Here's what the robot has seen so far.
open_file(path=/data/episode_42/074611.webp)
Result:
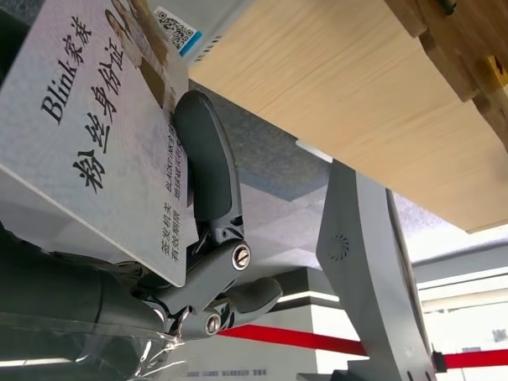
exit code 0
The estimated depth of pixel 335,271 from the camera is 120 centimeters.
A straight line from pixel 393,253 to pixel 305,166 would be 60 centimeters long.
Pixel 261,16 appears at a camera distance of 19 centimeters.
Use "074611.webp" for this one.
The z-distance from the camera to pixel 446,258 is 323 centimeters.
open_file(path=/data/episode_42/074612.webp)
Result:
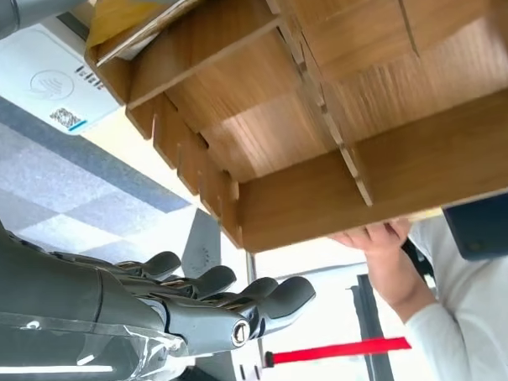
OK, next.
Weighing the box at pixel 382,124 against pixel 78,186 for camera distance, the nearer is the box at pixel 382,124.
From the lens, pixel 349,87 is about 22 centimeters away.
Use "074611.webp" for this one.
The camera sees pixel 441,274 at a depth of 323 centimeters.
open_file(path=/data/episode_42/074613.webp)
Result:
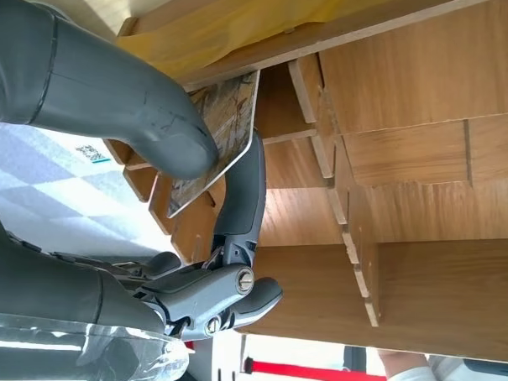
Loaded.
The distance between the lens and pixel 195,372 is 114 centimeters.
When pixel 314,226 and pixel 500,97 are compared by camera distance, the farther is pixel 314,226.
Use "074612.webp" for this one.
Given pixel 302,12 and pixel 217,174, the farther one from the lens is pixel 217,174.
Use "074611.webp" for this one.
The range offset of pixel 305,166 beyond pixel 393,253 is 44 centimeters.
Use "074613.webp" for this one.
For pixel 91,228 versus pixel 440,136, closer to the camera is pixel 440,136.
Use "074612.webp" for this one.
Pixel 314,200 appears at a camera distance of 25 centimeters.
